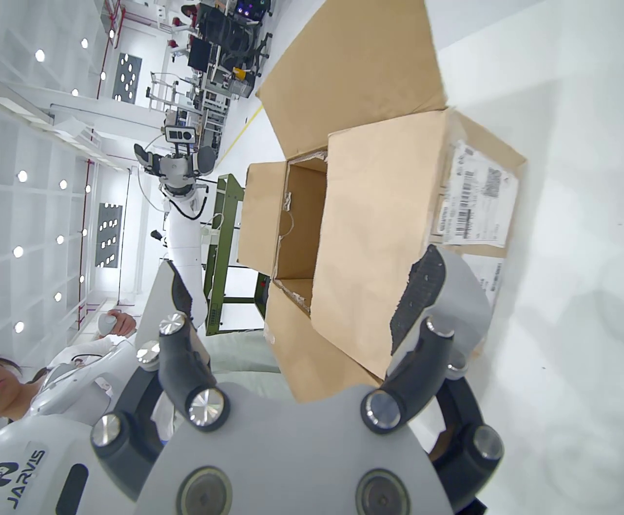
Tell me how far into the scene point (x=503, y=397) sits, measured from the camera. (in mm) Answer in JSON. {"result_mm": 240}
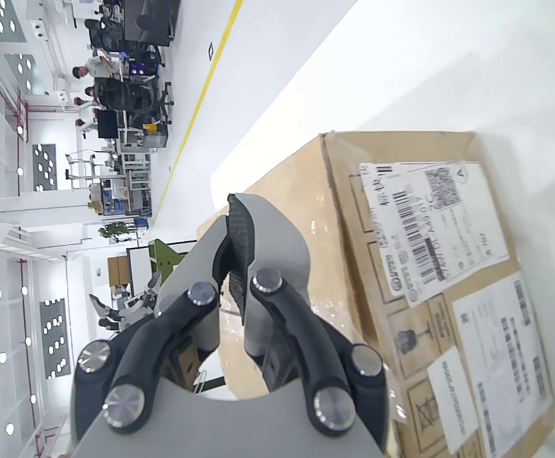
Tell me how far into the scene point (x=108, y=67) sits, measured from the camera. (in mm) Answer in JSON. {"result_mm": 3717}
